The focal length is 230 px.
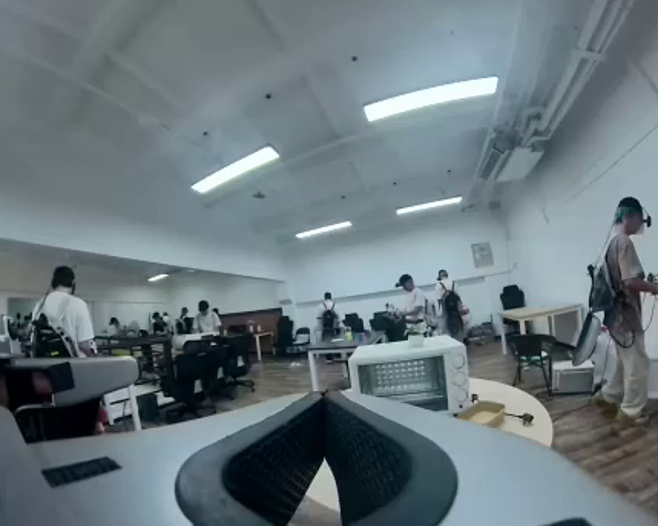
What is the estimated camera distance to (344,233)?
18.441 ft

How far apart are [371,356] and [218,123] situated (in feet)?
10.475

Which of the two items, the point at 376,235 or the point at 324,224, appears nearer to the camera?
the point at 324,224

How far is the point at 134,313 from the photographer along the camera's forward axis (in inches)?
155.71

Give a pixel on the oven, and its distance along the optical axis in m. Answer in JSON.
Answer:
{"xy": [407, 374], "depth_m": 0.952}

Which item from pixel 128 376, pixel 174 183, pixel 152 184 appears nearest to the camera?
pixel 128 376

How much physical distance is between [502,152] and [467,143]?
645 millimetres

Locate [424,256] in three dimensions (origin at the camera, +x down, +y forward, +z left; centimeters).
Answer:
(-15.0, 496.6, -211.9)

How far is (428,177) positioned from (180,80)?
4057mm

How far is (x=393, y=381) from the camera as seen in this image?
0.962 m

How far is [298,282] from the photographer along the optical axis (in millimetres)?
5803

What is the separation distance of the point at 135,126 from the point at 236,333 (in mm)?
3172

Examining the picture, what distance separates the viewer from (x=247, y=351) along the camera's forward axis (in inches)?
132.85

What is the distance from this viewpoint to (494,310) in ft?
14.144

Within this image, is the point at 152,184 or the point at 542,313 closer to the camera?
the point at 542,313

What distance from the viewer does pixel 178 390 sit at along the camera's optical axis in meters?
2.057

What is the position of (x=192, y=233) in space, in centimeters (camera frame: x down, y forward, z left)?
(-51.9, 364.2, 233.0)

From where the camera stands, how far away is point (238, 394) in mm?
3110
